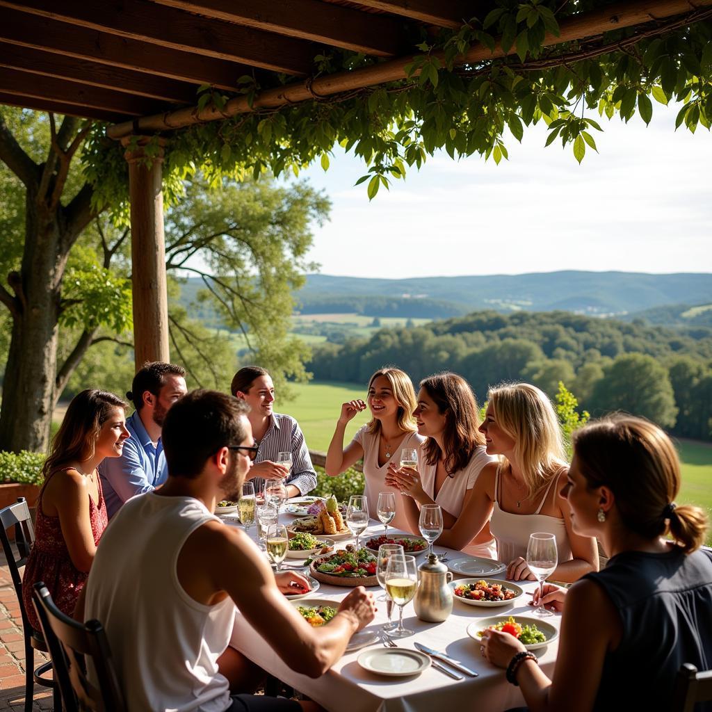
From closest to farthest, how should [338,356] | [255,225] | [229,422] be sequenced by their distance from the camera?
1. [229,422]
2. [255,225]
3. [338,356]

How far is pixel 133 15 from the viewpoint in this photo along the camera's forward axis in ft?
12.5

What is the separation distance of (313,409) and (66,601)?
797 inches

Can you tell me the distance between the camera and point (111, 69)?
475 centimetres

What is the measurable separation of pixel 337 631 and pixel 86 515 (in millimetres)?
1308

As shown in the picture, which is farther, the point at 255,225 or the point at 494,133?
the point at 255,225

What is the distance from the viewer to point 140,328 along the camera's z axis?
224 inches

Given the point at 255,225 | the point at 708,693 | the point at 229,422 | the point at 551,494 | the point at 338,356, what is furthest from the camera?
the point at 338,356

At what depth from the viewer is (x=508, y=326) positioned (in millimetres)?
22219

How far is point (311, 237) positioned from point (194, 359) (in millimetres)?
3632

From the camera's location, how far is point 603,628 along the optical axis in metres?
1.84

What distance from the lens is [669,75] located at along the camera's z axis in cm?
296

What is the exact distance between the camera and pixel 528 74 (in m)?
3.48

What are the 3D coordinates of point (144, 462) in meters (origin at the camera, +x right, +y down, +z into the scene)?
(-1.11, 0.56, 4.08)

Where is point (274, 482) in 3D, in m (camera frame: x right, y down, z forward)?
(-0.38, 0.60, 3.64)

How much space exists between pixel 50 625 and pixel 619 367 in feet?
54.2

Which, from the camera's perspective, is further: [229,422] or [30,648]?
[30,648]

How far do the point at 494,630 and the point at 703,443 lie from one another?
50.2 feet

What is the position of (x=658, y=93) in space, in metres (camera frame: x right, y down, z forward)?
(1.28, -1.11, 3.28)

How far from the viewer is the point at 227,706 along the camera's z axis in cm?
219

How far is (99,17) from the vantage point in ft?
12.1

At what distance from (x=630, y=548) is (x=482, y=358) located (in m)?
19.3

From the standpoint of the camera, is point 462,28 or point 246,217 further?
point 246,217
